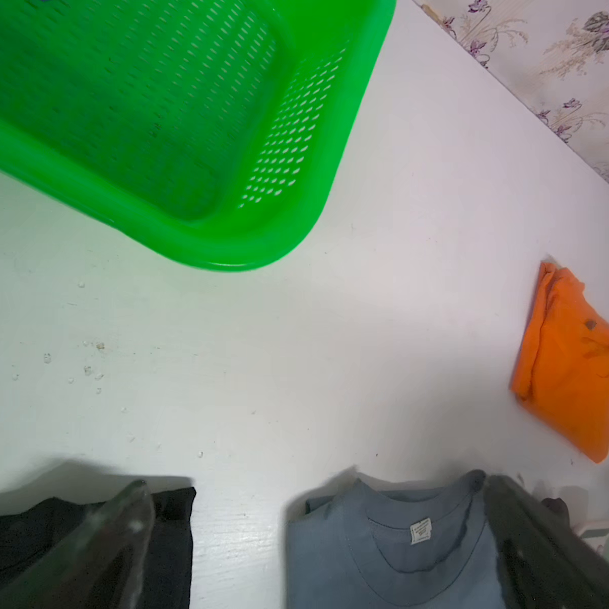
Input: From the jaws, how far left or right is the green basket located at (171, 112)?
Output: Left: 10.7 cm
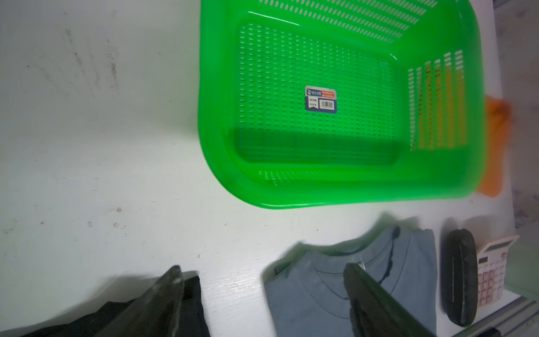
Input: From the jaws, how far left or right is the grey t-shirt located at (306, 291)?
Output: Right: 5.3 cm
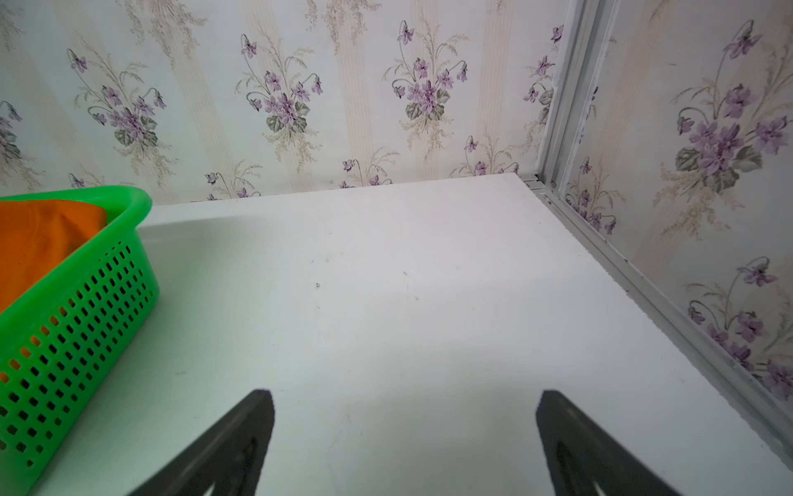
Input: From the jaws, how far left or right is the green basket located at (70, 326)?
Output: Left: 22.6 cm
